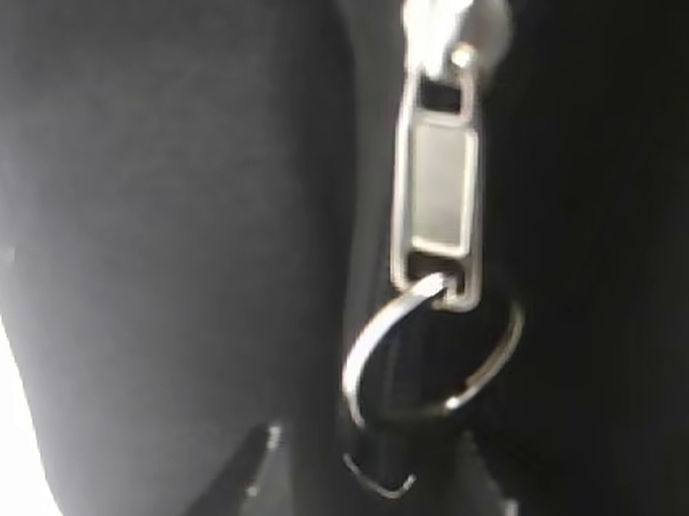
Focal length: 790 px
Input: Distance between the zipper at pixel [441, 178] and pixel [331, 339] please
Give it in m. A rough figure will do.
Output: 0.03
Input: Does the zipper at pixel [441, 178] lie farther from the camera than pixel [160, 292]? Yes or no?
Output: No.
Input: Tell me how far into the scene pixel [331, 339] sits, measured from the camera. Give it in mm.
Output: 107
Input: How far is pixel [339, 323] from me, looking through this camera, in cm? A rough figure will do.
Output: 11
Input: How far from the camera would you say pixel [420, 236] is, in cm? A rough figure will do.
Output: 9
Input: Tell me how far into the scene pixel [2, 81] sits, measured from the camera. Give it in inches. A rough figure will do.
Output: 4
